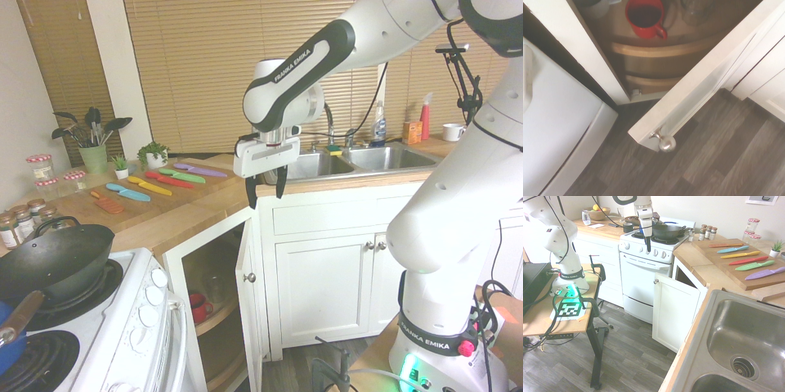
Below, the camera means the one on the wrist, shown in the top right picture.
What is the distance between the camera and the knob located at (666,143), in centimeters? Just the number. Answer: 39.2
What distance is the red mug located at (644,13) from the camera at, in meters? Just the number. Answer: 0.767
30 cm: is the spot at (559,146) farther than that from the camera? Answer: yes
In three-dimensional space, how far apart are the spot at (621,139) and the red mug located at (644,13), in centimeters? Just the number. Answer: 54.6
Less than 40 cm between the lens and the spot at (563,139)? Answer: no
